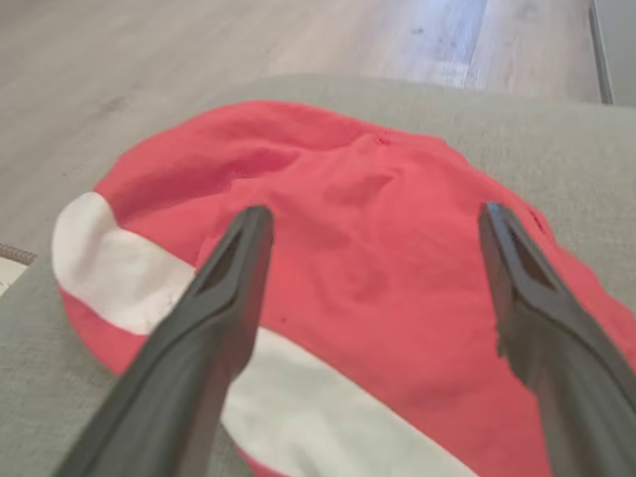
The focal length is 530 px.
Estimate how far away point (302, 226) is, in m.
0.21
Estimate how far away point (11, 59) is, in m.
1.17
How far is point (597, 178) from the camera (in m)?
0.29
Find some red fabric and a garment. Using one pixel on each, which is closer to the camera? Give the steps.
Red fabric: at (375, 194), depth ≈ 23.2 cm
Garment: at (379, 421), depth ≈ 16.3 cm
Compare the depths: 16.3 < 23.2
Closer to the camera: garment
